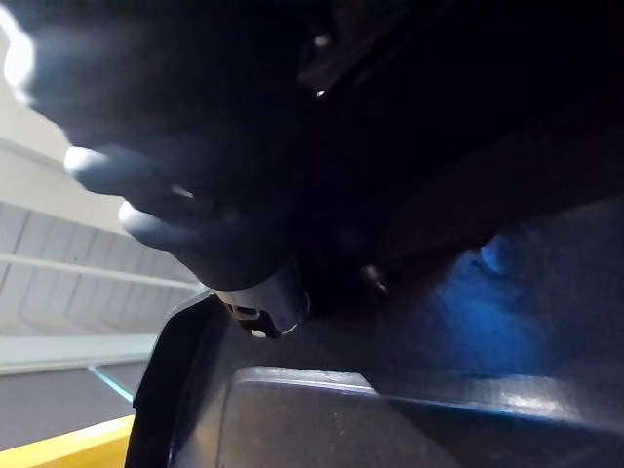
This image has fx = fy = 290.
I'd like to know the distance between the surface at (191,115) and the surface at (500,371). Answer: 8.9 centimetres
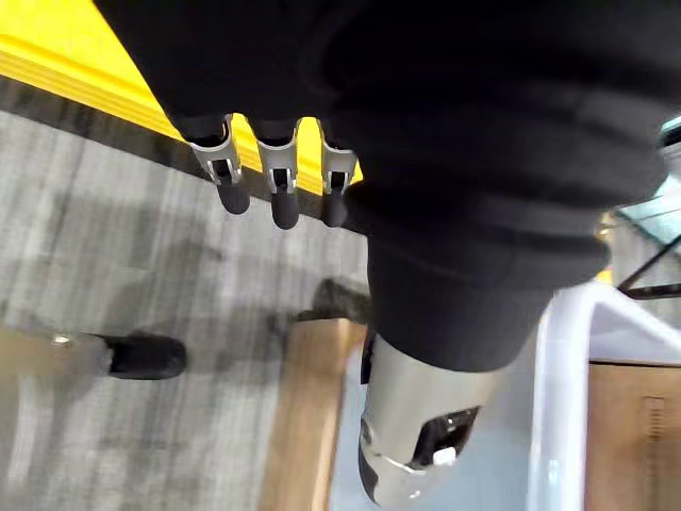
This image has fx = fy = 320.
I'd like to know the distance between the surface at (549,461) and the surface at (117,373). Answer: 55.6 centimetres
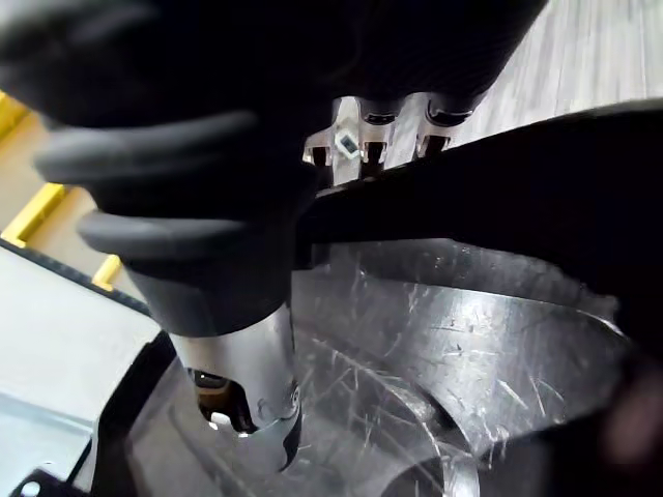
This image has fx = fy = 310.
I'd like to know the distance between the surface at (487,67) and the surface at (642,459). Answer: 12.4 centimetres
